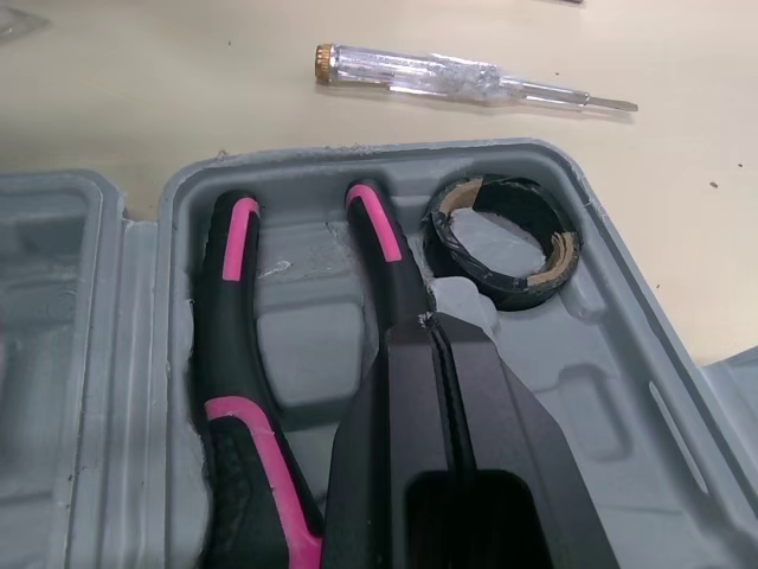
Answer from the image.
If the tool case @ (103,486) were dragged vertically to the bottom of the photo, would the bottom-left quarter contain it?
yes
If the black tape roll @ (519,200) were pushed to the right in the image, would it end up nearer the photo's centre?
no
